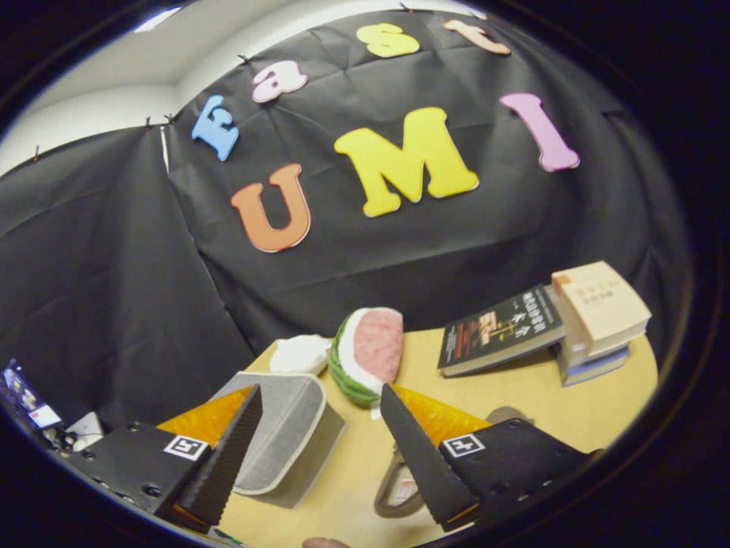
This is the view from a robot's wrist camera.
Prompt: I want to know how far point (266, 104) is from the camera. Roughly is fine.
Response: about 0.65 m

Prompt: Give me the direct distance from point (266, 104) to point (382, 252). Roughly is fine.
Response: about 0.78 m

Prompt: Compared with point (145, 319), is point (179, 335) closer to the camera?
Response: no

